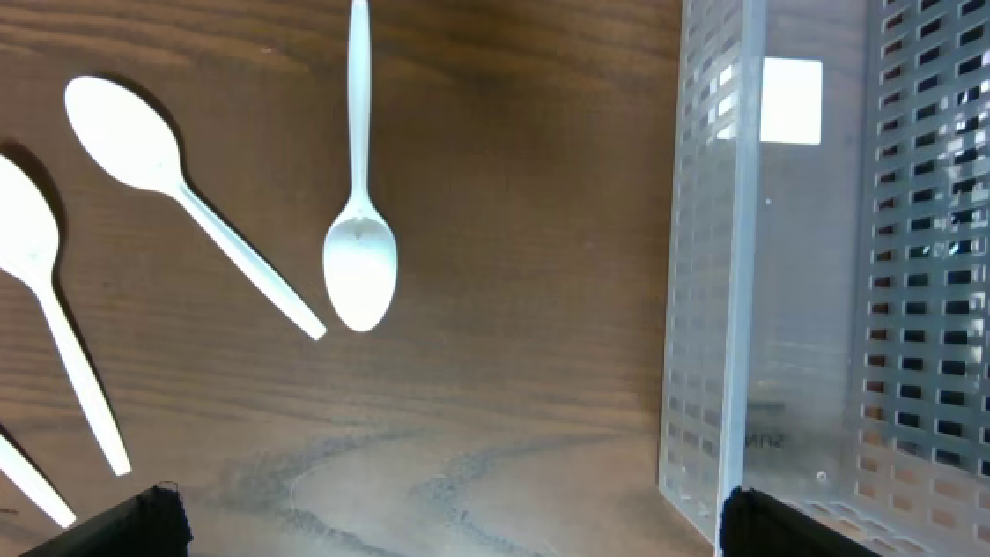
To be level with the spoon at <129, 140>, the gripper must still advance 22.3 cm.
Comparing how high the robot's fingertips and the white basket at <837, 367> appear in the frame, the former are lower.
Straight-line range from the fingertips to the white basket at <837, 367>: 30.0 cm.
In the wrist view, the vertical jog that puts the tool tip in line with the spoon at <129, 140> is 2.8 cm up.
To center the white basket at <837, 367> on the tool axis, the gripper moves 21.1 cm right and 8.6 cm down.
